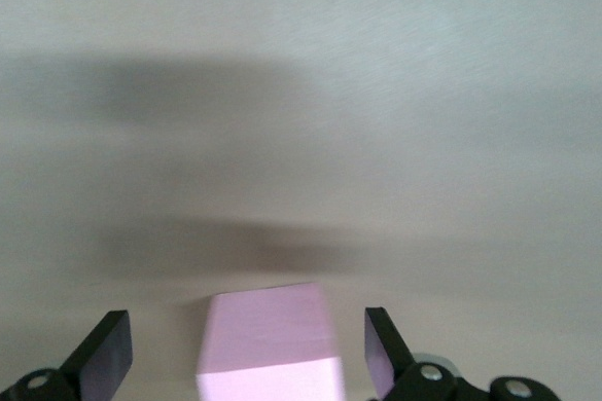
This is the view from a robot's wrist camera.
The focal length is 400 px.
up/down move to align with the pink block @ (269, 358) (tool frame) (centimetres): down 1.6
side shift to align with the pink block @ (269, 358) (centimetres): right 0.8
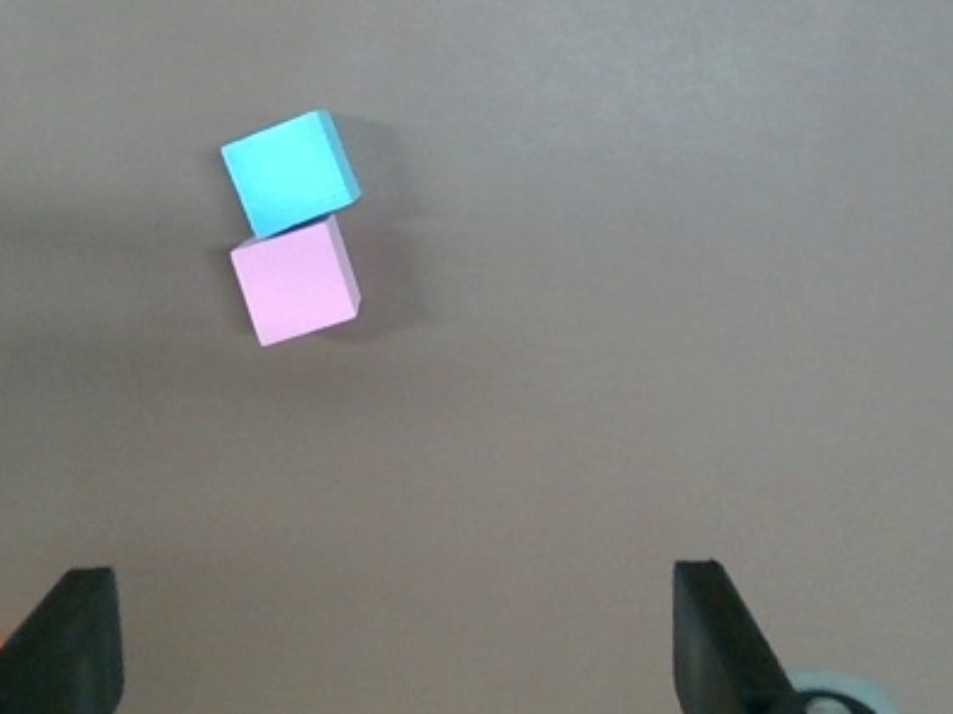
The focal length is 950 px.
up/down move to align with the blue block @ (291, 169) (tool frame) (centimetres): up 5.1
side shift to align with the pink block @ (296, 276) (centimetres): left 8.2
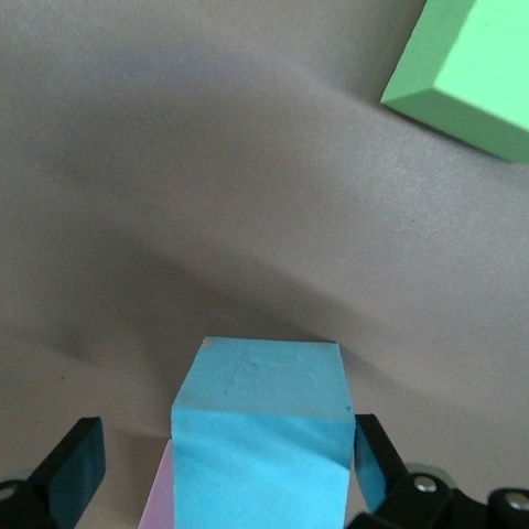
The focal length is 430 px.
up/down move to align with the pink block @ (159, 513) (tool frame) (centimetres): down 5.7
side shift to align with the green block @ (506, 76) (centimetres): right 7.2
